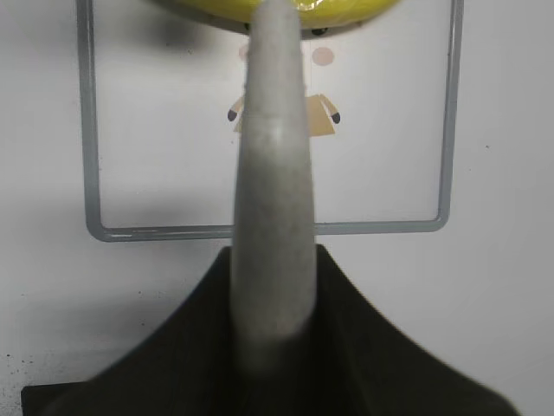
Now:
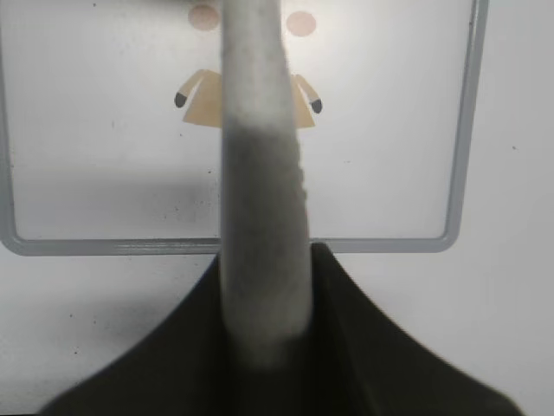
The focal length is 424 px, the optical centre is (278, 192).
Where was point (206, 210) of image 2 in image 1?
hidden
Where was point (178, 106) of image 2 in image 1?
[230, 120]
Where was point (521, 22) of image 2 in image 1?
[487, 52]
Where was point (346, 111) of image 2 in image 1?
[358, 122]
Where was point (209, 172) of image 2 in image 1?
hidden
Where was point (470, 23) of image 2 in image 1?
[449, 54]
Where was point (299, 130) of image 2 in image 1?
[319, 139]
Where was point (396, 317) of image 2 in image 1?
[400, 287]
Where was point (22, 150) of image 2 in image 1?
[108, 156]
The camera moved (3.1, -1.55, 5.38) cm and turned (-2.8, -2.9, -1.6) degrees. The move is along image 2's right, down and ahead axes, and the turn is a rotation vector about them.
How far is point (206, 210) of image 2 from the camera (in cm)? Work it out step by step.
Same point in image 1: hidden, so can't triangulate
Depth by eye ≈ 20.5 cm
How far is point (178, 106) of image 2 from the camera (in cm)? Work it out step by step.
Same point in image 1: (230, 120)
Lens distortion: small
With the camera's turn undone = (230, 120) rotated by (2.8, 2.9, 1.6) degrees = (254, 98)
Shift in x = 254 - 178 = 76 px
Pixels from centre = 254 - 278 = -24 px
Depth = (focal length · move right - pixels from centre · move ahead) / shift = (424 · 3.1 - (-24) · 5.38) / 76 = (1314.4 - (-129.12)) / 76 = 1443.52 / 76 = 19.0 cm
